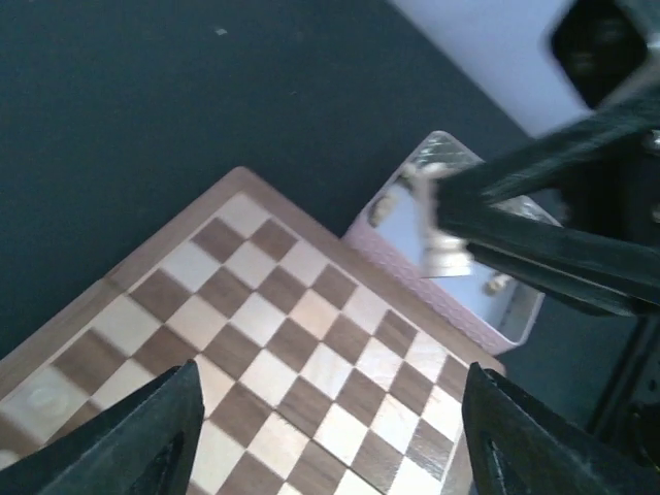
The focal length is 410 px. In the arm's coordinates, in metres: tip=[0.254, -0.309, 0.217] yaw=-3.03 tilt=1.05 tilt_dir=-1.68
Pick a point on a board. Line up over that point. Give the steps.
Board: pixel (333, 375)
Where the gripper would land: (230, 457)
Error right in the image: about 0.065 m
Error up in the image: about 0.055 m
Image right, in the arm's axes = (cos(yaw), sin(yaw)) = (cos(-3.03), sin(-3.03)) = (-0.994, -0.111)
Image up, in the arm's axes = (-sin(yaw), cos(yaw)) = (0.111, -0.994)
Move = error right * image right + error up * image up = 0.065 * (-0.994, -0.111) + 0.055 * (0.111, -0.994) = (-0.059, -0.062) m
Goal = tip + move = (0.254, -0.309) + (-0.059, -0.062) = (0.195, -0.371) m
Length of the move = sqrt((-0.059)^2 + (-0.062)^2) = 0.086 m
Lined up already (within 0.02 m)? 0.086 >= 0.02, so no
